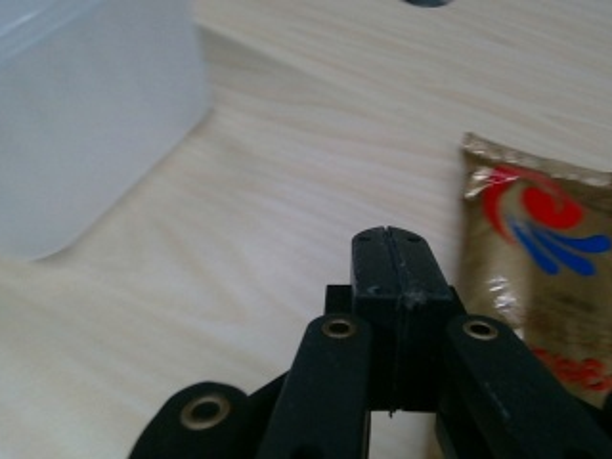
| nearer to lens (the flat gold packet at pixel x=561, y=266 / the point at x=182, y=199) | the flat gold packet at pixel x=561, y=266 |
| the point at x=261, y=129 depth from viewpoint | 23.9 cm |
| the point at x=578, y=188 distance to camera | 20.1 cm |
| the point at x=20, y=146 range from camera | 17.4 cm |
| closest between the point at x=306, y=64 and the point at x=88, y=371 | the point at x=88, y=371 |
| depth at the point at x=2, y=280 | 20.5 cm |
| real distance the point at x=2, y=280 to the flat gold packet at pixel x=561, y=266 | 25.9 cm |
